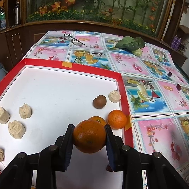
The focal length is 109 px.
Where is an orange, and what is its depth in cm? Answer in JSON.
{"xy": [89, 136], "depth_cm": 9.4}
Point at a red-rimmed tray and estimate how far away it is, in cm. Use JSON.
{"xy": [48, 64], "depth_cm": 24.2}
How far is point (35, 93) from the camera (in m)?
0.19
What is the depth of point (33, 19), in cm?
86.6
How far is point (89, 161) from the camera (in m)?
0.13
